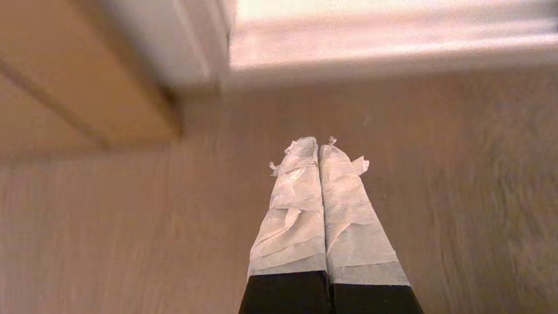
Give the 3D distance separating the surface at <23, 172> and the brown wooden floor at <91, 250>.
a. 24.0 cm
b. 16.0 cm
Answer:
a.
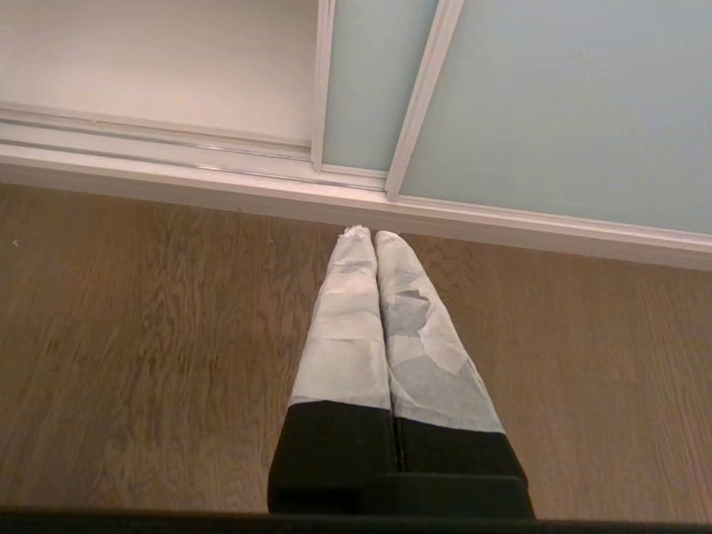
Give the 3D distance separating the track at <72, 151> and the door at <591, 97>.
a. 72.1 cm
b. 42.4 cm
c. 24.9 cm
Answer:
a.
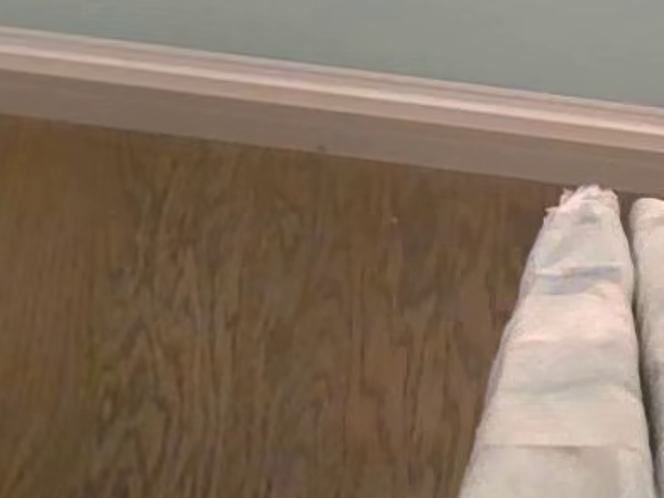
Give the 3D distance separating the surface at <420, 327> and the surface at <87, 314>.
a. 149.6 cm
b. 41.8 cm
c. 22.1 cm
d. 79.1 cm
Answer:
c.
